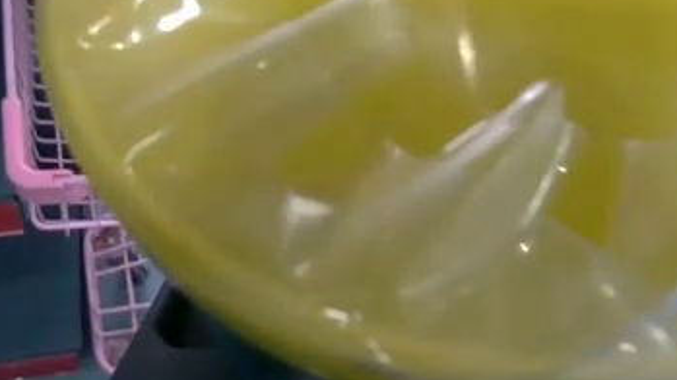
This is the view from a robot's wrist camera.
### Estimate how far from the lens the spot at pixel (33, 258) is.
Approx. 1020 millimetres.

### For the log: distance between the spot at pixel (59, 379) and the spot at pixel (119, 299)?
Approx. 152 millimetres.

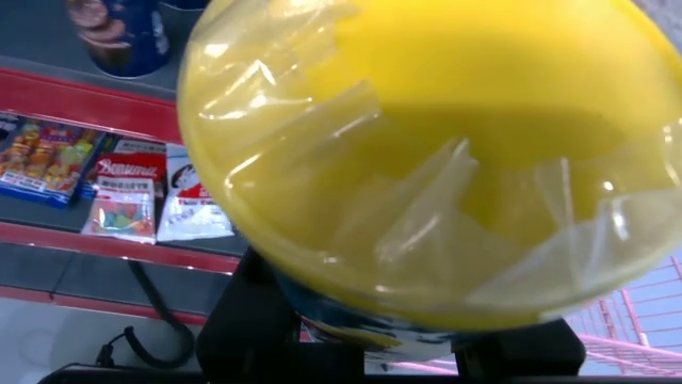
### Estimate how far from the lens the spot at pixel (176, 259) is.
Approx. 667 millimetres.

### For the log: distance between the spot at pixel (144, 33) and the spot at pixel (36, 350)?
Approx. 1038 millimetres.

